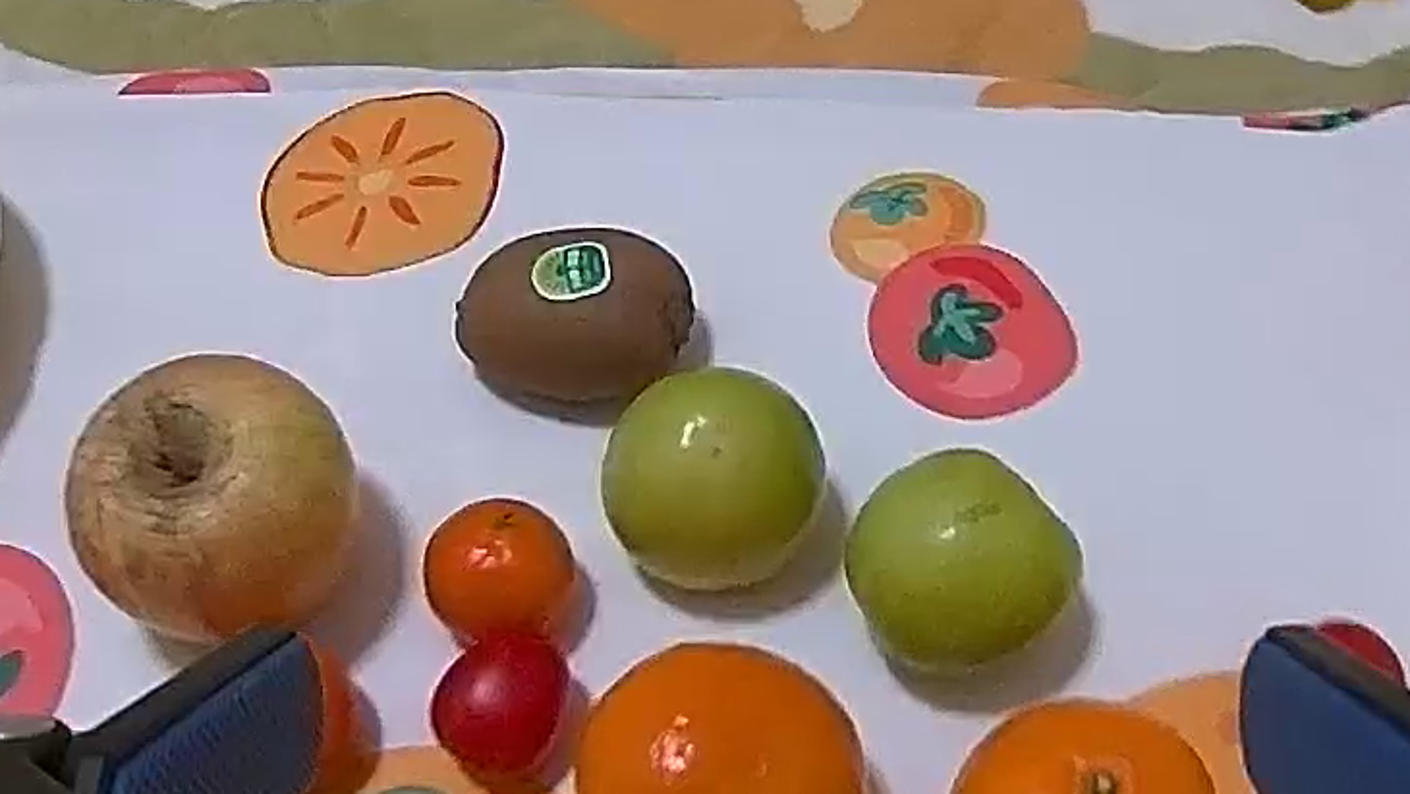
Sliding the apple over to the white fruit-print cloth near (1231, 348) would move it in the image in this vertical direction: up.
Carrying the apple to the kiwi means a horizontal move to the right in the frame.
Looking at the image, the kiwi is positioned relative to the small mandarin in this vertical direction: up.
